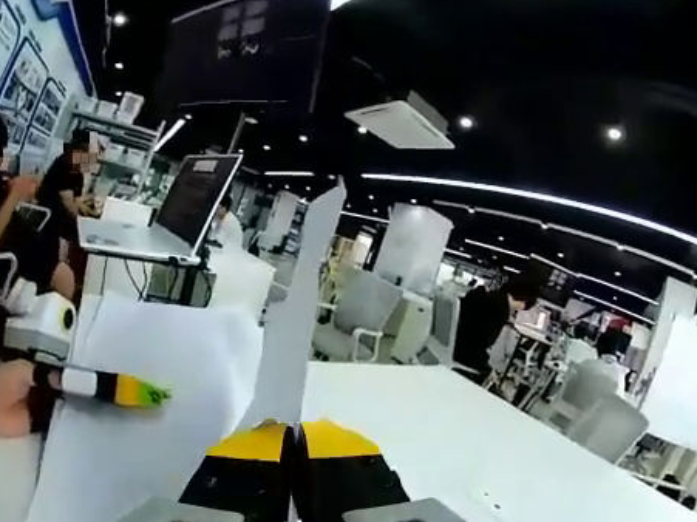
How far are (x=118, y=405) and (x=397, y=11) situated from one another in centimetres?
279.3

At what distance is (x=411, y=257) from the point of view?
625.6 cm

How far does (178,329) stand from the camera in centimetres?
29.5

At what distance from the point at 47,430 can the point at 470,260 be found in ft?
21.349

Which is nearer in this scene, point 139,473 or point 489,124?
point 139,473

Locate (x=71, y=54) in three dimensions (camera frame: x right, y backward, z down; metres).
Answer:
(-2.888, -2.061, -2.425)

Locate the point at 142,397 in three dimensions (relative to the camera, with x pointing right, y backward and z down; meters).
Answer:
(-0.169, -0.216, 0.116)

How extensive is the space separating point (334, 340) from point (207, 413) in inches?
81.60

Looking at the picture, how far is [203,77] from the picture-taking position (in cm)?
70.1

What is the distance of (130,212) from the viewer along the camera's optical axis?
1.558 meters

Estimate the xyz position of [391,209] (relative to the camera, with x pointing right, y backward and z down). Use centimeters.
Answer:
(83.6, -613.2, -98.0)

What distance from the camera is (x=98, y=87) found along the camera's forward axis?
3673mm

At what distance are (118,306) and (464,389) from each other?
3.062 feet

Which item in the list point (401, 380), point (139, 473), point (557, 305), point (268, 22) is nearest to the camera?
point (139, 473)

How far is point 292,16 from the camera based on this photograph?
572mm

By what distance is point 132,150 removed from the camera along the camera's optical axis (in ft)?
12.084

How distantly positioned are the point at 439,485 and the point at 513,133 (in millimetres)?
3580

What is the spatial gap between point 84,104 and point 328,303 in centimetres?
434.6

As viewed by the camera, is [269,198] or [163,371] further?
[269,198]

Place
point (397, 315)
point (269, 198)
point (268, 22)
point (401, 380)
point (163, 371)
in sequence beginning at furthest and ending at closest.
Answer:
point (269, 198)
point (397, 315)
point (401, 380)
point (268, 22)
point (163, 371)

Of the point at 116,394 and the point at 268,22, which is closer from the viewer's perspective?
the point at 116,394

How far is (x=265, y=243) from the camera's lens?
207.94 inches

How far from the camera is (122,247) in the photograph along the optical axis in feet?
1.699
